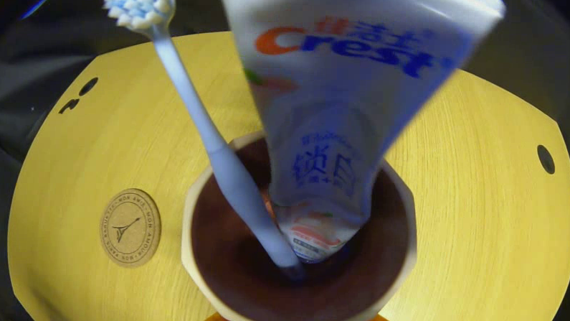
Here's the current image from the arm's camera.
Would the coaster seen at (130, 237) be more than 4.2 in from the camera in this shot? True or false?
True.
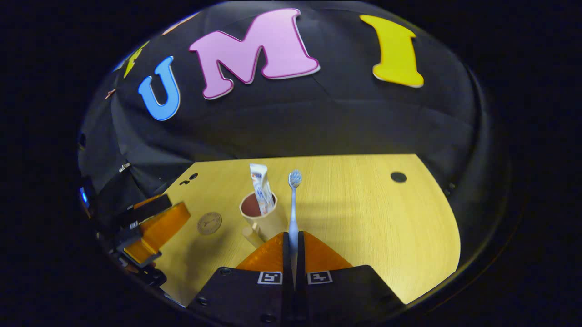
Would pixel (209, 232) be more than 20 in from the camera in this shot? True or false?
False.
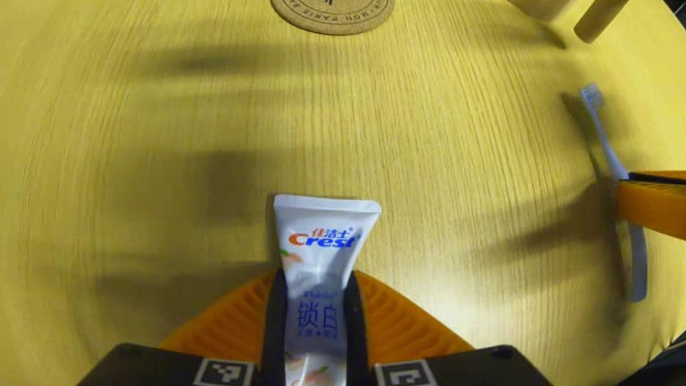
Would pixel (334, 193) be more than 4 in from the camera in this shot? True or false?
True.
